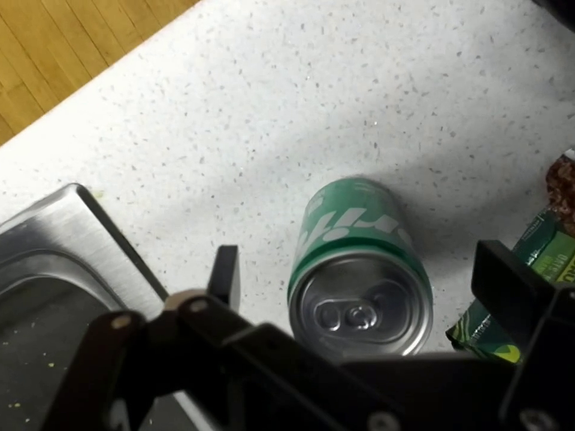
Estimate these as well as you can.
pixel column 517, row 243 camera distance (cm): 25.8
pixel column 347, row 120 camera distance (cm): 24.6
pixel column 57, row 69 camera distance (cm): 114.0
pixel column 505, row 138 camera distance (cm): 24.2
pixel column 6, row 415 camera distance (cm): 43.3
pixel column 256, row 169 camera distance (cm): 26.0
